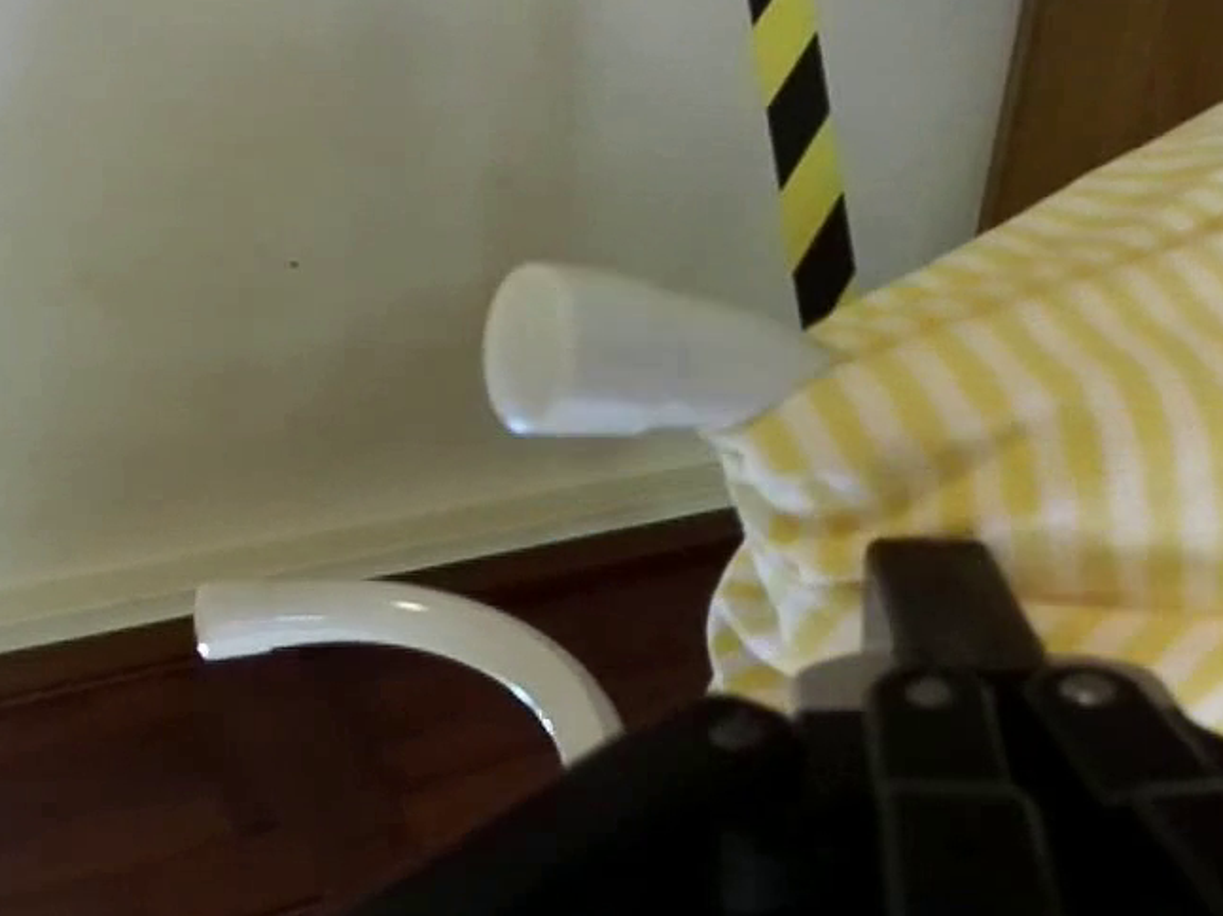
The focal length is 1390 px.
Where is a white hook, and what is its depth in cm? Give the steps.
Location: (640, 354)
Edges: (655, 286), (655, 432)
Size in pixels = 432 − 286 = 146 px
Actual size ≈ 1.6 cm
Distance = focal length × actual size / size in pixels = 1390 × 1.6 / 146 = 15.2 cm
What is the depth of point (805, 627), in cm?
18.3
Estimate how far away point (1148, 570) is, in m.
0.169
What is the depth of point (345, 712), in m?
1.397
